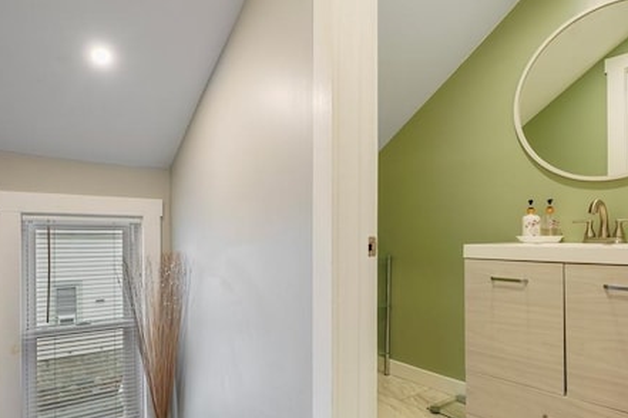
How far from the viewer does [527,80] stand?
2.09 meters

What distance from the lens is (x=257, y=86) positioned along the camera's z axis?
150 centimetres

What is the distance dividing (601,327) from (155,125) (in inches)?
83.4

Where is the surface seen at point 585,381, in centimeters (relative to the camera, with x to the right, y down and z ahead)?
(98, 63, 142)

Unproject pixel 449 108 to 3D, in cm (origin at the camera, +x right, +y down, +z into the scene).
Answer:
(79, -59, 239)

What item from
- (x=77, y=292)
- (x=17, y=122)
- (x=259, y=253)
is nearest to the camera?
(x=259, y=253)

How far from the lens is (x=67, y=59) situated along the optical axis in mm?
1569

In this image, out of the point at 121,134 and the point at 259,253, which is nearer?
the point at 259,253

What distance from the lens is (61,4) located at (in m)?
1.41

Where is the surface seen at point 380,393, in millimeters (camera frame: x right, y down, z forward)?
(400, 1129, 2286)

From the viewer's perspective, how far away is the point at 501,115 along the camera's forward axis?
216 centimetres

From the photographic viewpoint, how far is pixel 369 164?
116 centimetres

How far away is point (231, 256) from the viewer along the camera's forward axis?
1.63 meters

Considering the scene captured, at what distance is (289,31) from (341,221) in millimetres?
689

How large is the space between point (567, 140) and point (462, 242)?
0.71m

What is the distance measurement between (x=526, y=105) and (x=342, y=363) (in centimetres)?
172

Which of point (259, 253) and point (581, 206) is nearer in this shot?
point (259, 253)

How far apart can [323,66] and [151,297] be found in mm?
1620

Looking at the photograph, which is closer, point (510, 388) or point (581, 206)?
point (510, 388)

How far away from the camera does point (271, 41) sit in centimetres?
142

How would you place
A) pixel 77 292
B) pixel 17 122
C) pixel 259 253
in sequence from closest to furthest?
pixel 259 253
pixel 17 122
pixel 77 292

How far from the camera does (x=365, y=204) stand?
1.14 meters

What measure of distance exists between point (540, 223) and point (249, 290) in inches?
56.7
